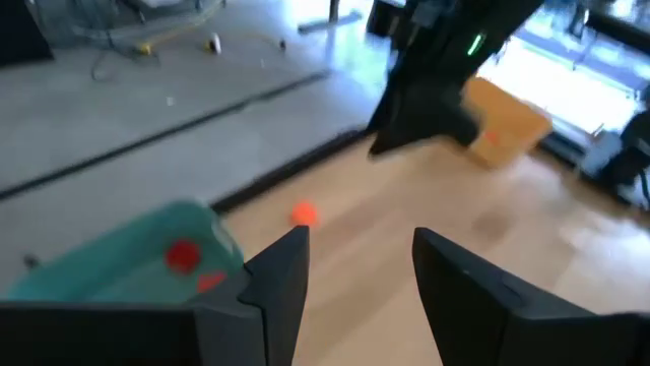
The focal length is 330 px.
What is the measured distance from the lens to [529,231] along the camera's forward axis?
0.539 meters

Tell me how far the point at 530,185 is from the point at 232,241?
550 millimetres

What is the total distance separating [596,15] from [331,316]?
43.72 inches

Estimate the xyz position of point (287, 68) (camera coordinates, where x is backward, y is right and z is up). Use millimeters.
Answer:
(-2498, -304, 895)

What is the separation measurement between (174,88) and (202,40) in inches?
28.76

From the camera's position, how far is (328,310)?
1.360 ft

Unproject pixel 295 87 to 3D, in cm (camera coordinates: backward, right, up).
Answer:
(-233.6, -23.4, 69.9)

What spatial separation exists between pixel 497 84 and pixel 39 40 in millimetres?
2691

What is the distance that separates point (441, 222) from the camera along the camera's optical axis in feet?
1.747

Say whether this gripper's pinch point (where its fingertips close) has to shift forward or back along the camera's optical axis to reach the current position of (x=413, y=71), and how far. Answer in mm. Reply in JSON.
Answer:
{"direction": "forward", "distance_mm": 199}

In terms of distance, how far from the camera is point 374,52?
286.7 cm

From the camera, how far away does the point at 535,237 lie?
532mm

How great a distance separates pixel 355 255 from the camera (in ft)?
1.554

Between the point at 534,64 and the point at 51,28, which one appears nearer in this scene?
the point at 534,64

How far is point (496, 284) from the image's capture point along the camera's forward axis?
68mm

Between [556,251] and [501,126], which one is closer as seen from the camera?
[556,251]

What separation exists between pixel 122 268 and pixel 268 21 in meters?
3.073

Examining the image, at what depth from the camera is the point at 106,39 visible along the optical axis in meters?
2.484

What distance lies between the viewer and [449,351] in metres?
0.077

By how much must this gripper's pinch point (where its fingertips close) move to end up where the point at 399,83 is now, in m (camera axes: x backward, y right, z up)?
(-0.231, 0.064, 0.125)

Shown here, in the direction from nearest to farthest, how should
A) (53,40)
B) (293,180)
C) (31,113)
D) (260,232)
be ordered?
(260,232), (293,180), (31,113), (53,40)

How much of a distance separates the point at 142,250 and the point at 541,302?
434 millimetres

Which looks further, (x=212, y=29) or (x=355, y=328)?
(x=212, y=29)

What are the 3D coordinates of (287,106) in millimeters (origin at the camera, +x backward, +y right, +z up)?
(-2171, -264, 528)

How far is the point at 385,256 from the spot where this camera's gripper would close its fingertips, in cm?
38.4

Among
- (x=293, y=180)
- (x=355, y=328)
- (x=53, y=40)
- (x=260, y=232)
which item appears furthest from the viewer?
(x=53, y=40)

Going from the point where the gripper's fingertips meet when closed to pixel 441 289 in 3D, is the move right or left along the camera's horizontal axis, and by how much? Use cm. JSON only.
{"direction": "right", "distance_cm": 1.8}
